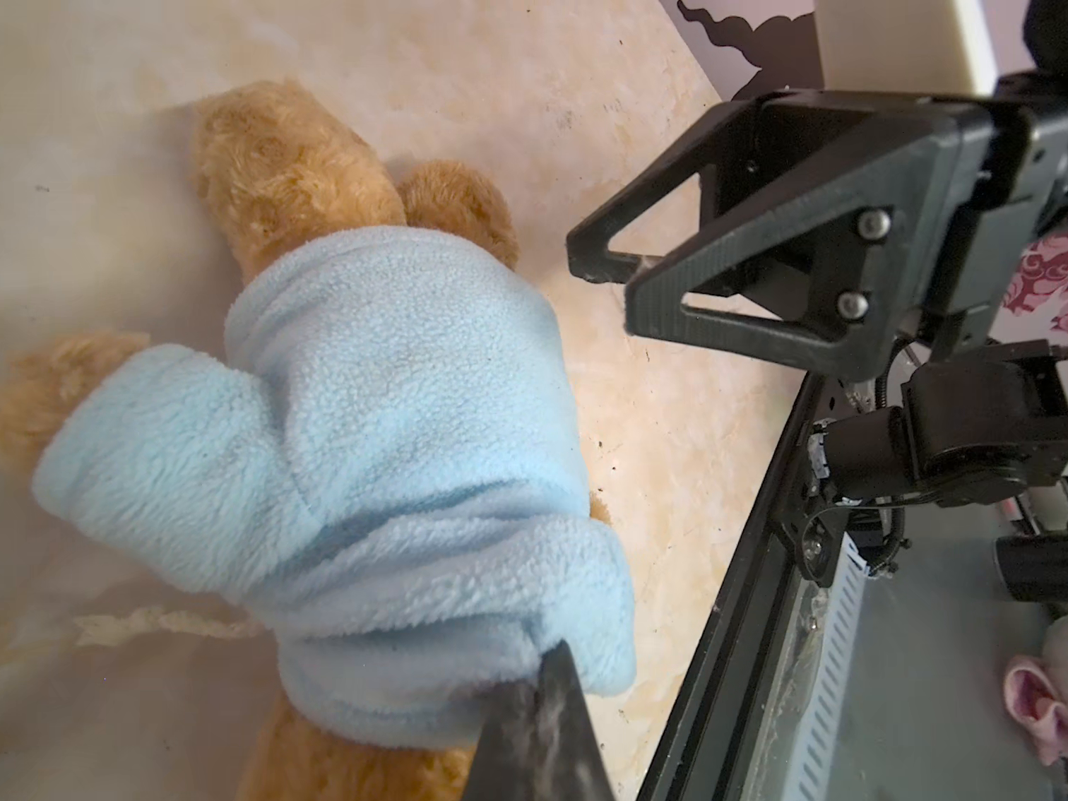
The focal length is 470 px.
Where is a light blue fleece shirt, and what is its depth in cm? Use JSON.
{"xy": [347, 478], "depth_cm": 10.3}
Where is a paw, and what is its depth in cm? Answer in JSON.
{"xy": [55, 375], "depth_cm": 10.4}
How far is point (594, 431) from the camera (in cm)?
28.7
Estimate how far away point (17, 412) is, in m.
0.103
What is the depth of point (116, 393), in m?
0.094
